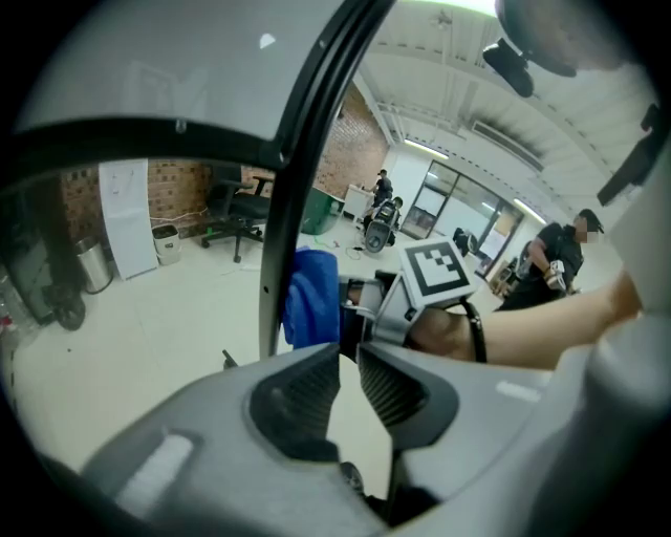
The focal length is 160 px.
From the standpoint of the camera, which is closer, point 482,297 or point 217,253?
point 217,253

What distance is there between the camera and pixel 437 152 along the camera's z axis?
9.726 ft

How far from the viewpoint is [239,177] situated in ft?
3.862

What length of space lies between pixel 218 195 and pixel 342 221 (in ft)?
8.433

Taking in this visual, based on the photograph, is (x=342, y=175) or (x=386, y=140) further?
(x=386, y=140)

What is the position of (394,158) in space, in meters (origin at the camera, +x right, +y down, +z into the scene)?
(1.586, -3.236, 4.008)

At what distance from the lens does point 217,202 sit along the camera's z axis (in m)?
0.920

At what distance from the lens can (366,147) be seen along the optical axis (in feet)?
9.748

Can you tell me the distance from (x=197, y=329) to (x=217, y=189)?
90.8 cm

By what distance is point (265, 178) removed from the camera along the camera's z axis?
1.283 metres

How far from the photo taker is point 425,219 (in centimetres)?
449.4

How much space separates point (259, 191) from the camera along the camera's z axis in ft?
4.401

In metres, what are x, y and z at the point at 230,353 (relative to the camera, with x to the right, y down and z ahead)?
(-0.515, 0.399, 0.599)

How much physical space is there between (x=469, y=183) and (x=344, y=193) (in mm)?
3772

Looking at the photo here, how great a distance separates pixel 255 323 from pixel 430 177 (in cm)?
534.4

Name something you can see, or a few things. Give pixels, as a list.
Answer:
- cloth [310, 300]

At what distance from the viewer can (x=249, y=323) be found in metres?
0.775

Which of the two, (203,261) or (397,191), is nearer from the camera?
(203,261)
